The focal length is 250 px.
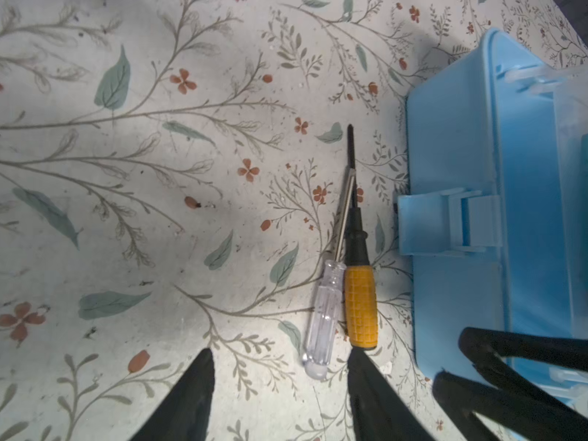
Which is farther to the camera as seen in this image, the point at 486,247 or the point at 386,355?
the point at 386,355

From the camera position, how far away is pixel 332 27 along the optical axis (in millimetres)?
208

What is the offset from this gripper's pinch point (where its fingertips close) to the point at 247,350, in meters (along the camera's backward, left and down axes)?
(-0.062, 0.024, 0.026)

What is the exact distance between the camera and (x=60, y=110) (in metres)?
0.117

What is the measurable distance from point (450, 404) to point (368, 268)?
0.274 feet

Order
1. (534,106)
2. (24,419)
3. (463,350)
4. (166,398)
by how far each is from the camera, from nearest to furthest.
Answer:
(166,398) < (24,419) < (463,350) < (534,106)

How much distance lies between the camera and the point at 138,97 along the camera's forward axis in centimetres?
13.5

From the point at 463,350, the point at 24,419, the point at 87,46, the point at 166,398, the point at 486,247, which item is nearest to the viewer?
the point at 166,398

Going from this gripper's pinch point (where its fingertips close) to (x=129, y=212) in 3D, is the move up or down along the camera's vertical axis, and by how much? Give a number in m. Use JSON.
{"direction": "up", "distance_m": 0.055}

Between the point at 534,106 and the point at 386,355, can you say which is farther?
the point at 534,106

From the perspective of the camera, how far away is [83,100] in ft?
0.400

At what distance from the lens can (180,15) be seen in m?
0.149

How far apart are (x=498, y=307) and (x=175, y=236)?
20.8cm

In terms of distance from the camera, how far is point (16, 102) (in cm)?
10.9

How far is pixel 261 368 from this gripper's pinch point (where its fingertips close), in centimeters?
7.8

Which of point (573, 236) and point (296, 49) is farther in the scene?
point (573, 236)

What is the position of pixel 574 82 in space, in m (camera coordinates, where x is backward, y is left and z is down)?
(-0.217, -0.230, -0.106)

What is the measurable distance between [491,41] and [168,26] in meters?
0.221

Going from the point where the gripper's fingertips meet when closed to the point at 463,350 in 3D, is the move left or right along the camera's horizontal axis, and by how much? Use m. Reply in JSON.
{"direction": "right", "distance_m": 0.105}

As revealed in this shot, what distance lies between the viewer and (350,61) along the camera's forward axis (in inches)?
8.47

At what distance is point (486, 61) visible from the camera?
0.180 m

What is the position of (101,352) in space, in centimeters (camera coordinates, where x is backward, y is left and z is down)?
(-11.9, 9.8, 6.2)

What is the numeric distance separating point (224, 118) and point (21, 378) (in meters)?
0.159

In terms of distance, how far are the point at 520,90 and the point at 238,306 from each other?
0.310 m

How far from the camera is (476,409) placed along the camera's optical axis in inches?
4.37

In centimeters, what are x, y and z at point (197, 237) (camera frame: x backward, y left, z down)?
(-14.5, 5.8, 1.0)

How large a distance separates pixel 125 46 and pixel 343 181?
16.3cm
